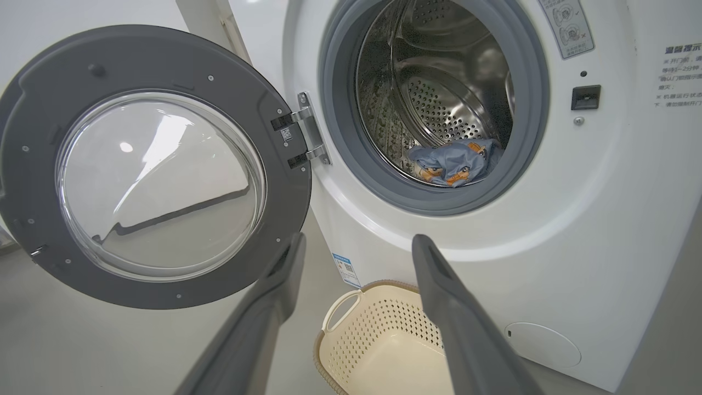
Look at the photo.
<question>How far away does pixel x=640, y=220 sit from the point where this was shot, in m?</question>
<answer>0.242 meters.</answer>
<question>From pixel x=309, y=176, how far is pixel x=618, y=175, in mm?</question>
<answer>423 millimeters.</answer>
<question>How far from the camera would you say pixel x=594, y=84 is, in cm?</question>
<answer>23.0 centimeters.</answer>
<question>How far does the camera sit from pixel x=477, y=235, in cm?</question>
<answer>39.2 centimeters.</answer>
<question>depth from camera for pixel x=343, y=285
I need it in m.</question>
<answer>0.744 meters.</answer>
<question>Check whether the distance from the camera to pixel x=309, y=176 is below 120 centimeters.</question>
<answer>Yes.</answer>
